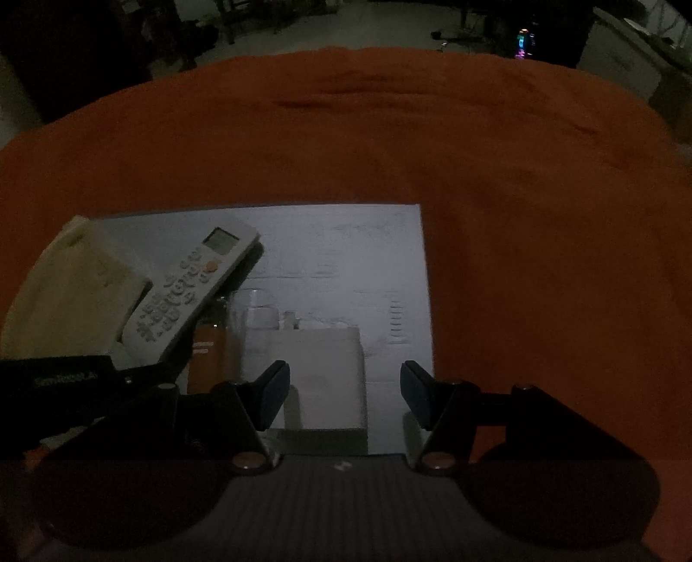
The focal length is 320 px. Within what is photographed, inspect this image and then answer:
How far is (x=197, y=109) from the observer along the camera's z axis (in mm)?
358

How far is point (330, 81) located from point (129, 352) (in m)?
0.401

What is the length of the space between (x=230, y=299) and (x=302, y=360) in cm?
7.5

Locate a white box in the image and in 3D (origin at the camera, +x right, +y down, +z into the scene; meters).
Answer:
(320, 372), at (-0.017, 0.040, 0.170)

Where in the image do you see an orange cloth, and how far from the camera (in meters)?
(389,143), 0.308 meters

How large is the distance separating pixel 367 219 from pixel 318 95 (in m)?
0.235

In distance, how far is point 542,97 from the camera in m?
0.361

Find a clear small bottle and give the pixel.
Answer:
[260,311]

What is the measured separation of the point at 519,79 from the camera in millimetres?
378

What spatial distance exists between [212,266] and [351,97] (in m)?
0.291

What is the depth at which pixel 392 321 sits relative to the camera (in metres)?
0.208

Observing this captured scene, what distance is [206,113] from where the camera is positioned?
35.1cm

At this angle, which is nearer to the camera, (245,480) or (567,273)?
(245,480)

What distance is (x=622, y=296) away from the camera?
230 millimetres

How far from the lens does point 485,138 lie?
1.033ft

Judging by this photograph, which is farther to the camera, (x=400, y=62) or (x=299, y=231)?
(x=400, y=62)

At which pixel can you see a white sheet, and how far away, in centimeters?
(346,247), 23.4 centimeters

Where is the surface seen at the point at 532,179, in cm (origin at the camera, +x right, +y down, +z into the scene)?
(19.2, -12.8, 28.7)

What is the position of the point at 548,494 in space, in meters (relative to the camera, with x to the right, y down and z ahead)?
(0.035, 0.035, 0.041)

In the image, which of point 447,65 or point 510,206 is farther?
point 447,65

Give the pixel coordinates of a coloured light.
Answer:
[523, 43]

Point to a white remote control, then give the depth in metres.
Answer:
(190, 285), 0.203 metres

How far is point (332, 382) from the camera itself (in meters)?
0.167
